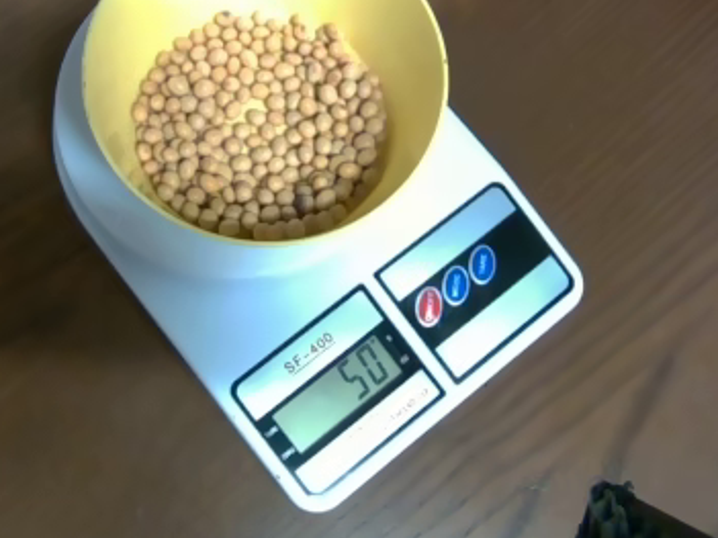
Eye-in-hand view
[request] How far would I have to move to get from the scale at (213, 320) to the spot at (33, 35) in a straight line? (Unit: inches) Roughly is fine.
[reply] 6 in.
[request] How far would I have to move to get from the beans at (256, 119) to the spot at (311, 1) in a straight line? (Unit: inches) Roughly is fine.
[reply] 2 in.
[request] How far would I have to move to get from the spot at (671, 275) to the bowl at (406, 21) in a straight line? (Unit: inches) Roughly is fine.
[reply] 7 in.
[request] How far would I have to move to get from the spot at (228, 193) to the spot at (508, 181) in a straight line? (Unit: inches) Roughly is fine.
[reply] 5 in.
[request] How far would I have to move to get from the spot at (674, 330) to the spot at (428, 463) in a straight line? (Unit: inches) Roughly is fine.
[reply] 5 in.
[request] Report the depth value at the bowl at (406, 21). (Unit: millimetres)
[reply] 242 mm.
